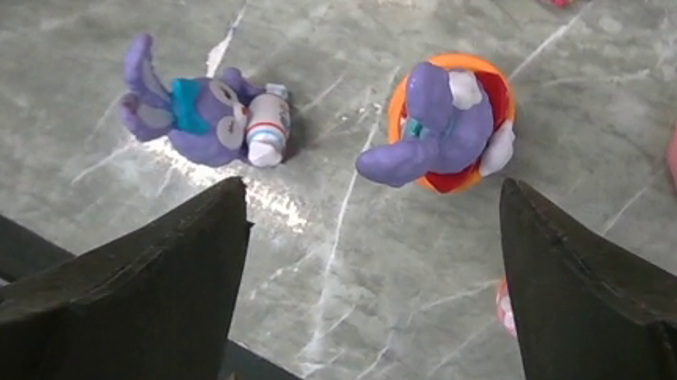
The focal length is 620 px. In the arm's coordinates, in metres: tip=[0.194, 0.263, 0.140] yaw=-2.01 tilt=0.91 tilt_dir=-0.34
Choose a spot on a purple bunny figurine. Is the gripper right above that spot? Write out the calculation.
Purple bunny figurine: at (219, 121)
Where the gripper would land: (388, 185)
Offset right in the image ≈ -0.072 m
Offset up in the image ≈ 0.019 m
Image right, in the arm's axes = (cos(yaw), sin(yaw)) = (cos(-2.01), sin(-2.01)) = (-0.425, -0.905)
Image up, in the arm's axes = (-sin(yaw), cos(yaw)) = (0.905, -0.425)
Move = offset right * image right + offset up * image up = -0.072 * (-0.425, -0.905) + 0.019 * (0.905, -0.425) = (0.048, 0.057) m
Target = tip + move = (0.194, 0.263) + (0.048, 0.057) = (0.242, 0.320) m
Distance to move = sqrt(0.048^2 + 0.057^2) = 0.075 m
Lined up (within 0.02 m)? 0.075 >= 0.02, so no
